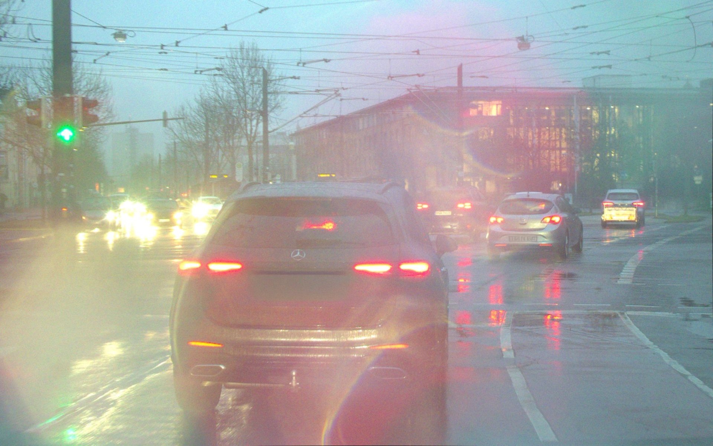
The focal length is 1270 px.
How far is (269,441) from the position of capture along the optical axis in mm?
7602

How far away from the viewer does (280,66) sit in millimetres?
7657

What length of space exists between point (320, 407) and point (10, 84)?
44.1m

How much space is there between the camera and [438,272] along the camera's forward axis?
25.1 feet

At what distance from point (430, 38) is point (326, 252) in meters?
1.41

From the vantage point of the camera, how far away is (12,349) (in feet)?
40.6

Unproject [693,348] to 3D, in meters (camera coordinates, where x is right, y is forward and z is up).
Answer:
(3.52, 13.19, -1.34)

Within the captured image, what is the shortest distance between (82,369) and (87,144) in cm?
1538

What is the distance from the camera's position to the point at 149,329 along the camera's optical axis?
7.72 meters

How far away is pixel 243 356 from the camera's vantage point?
7685 mm

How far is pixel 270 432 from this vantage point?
760 centimetres

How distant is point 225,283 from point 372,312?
0.90 metres

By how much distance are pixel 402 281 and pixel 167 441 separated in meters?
1.71

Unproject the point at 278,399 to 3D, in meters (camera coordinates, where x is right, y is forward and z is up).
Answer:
(-0.45, 7.64, -1.08)

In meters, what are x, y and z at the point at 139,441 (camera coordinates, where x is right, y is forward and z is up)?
(-1.29, 7.66, -1.33)

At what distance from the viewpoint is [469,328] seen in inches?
297

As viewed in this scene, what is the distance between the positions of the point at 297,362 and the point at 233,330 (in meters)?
0.44

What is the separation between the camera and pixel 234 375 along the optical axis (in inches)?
302

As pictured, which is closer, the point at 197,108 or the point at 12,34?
the point at 197,108

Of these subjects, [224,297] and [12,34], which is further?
[12,34]
